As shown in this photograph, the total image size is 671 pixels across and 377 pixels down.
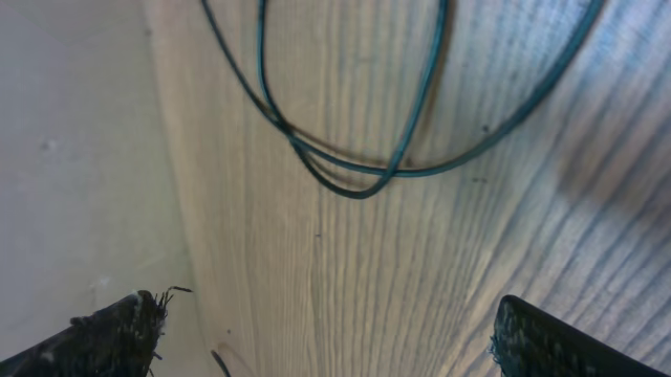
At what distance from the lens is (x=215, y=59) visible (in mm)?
285

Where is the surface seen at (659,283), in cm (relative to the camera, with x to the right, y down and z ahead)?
(12.5, 3.7, 12.9)

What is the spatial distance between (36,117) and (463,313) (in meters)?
0.399

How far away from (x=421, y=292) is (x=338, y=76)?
0.143 meters

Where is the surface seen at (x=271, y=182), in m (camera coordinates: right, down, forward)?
(-0.052, -0.003, 0.288)

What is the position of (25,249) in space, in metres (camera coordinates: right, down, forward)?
(-0.323, 0.066, 0.354)

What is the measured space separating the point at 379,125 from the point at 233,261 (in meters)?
0.273

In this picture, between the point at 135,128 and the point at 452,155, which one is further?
the point at 135,128

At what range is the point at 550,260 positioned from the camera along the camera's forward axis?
0.153m

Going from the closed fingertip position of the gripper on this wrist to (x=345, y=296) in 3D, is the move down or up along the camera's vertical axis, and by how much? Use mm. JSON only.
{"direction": "down", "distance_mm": 52}

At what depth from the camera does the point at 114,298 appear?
1.485ft

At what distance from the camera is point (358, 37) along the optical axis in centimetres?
18.4

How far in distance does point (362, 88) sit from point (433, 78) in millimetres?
44

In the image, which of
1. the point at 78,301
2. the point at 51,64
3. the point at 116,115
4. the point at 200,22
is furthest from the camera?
the point at 78,301

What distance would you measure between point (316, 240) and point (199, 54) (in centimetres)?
19.2

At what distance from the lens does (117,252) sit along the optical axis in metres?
0.429

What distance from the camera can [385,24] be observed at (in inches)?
6.75

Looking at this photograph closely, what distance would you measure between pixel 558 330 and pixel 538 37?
11.1cm

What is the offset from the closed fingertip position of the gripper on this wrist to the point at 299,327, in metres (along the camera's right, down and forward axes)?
(-0.033, 0.105, 0.242)

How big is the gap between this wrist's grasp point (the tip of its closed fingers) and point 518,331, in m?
0.047

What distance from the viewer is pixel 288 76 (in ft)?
0.759

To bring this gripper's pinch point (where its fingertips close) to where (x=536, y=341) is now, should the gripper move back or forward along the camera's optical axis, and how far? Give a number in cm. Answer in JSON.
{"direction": "back", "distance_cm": 1.9}

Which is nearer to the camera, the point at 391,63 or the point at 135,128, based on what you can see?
the point at 391,63

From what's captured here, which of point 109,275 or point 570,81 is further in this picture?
point 109,275

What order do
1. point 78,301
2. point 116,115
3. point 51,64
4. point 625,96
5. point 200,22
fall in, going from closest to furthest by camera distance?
point 625,96
point 200,22
point 51,64
point 116,115
point 78,301

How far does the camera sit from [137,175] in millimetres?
409

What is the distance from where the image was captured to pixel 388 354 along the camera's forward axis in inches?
10.03
